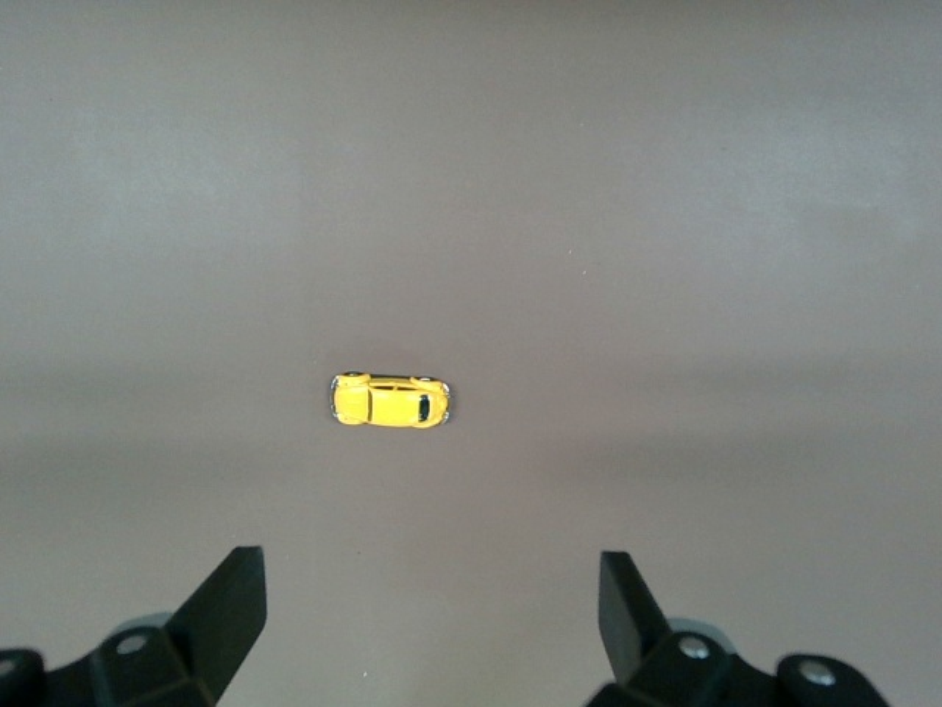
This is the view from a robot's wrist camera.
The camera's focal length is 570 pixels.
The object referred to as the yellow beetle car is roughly 11.1 centimetres long.
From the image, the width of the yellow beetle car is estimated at 4.7 centimetres.
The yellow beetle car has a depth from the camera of 51.8 centimetres.
